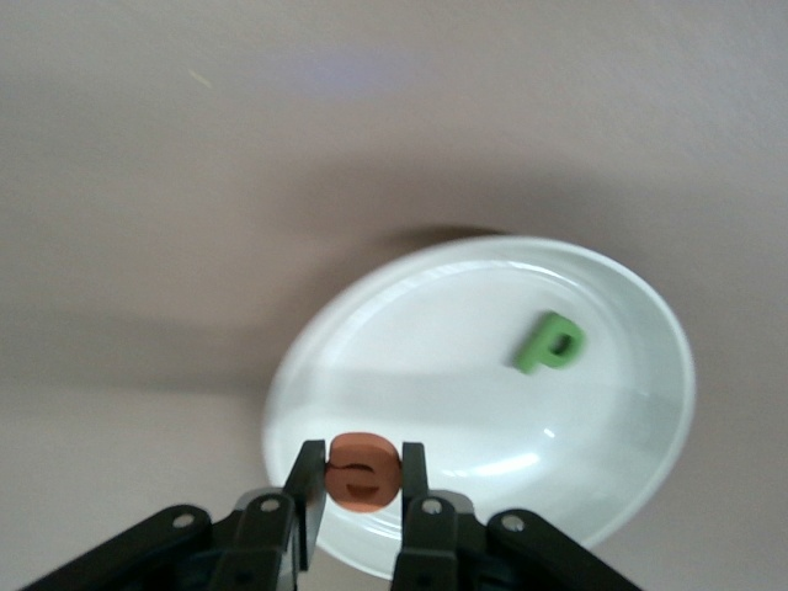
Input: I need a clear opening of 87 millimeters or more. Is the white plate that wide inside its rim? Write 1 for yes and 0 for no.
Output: 1
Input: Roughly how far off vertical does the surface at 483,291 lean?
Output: Approx. 83°.
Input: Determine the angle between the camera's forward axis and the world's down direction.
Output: Approx. 24°.
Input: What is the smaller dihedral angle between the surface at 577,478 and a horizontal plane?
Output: Approx. 23°.
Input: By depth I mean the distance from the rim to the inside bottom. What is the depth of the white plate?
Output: Approx. 21 millimeters.
